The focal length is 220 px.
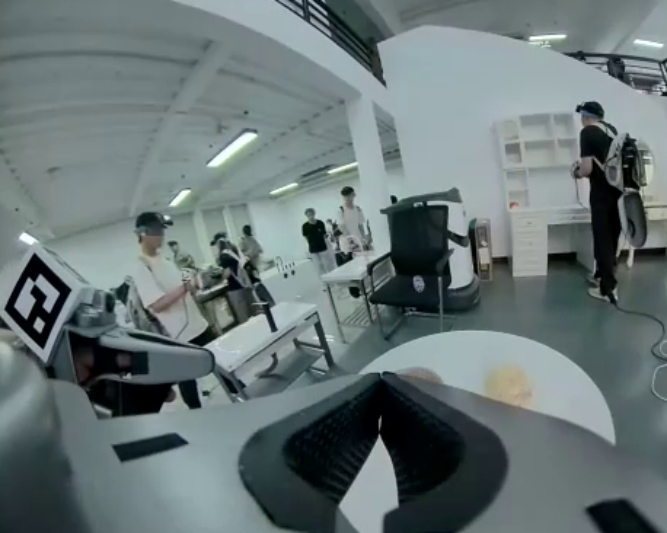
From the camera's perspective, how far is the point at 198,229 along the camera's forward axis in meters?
5.510

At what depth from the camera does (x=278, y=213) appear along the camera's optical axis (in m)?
6.625

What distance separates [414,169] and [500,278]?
1.908m

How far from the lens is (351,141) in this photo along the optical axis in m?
4.261

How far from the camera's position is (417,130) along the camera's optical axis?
2.620 m

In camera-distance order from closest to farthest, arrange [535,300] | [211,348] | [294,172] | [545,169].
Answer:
[211,348], [535,300], [545,169], [294,172]

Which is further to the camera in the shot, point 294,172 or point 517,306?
point 294,172

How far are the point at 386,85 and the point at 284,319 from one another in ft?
11.231

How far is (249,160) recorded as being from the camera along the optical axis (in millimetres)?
3986

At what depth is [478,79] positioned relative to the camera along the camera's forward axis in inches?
75.11

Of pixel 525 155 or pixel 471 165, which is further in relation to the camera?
pixel 471 165

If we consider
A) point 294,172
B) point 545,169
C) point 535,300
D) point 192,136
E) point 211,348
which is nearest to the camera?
point 211,348

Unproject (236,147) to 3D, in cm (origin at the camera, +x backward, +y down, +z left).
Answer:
(-273.9, -156.7, 135.8)

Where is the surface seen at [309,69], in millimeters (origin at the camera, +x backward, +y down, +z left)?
(-1557, -1703, 294)

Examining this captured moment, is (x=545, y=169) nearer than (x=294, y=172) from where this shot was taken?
Yes

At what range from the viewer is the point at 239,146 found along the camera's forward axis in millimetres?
2710

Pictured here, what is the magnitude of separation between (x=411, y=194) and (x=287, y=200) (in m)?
4.387

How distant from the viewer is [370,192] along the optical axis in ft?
7.717

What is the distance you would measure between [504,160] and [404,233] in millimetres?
1784

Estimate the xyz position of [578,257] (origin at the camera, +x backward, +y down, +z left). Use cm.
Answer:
(-173.8, -11.4, -311.6)

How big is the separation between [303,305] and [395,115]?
115.09 inches

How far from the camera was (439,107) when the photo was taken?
7.672ft

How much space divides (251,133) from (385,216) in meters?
1.908
